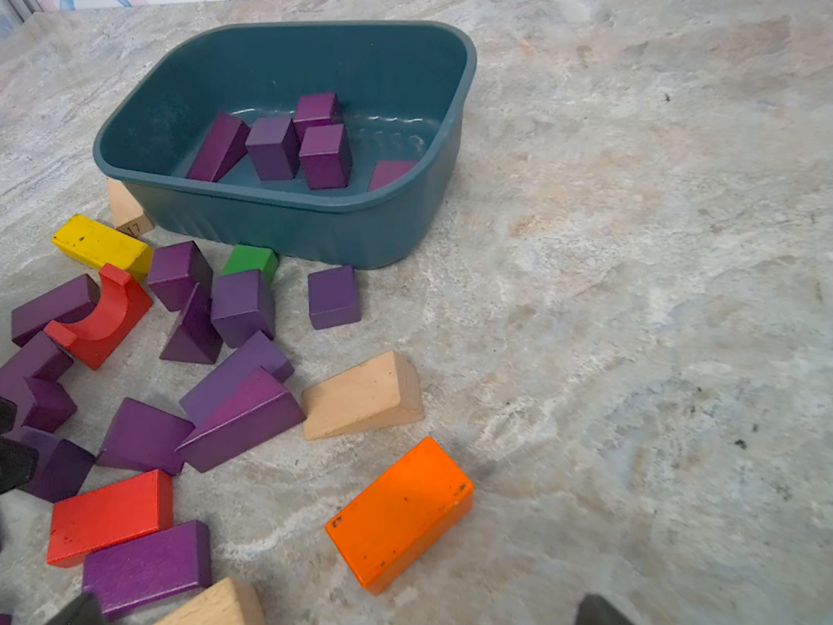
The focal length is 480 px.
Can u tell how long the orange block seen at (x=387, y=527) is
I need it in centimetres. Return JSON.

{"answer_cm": 6.6}

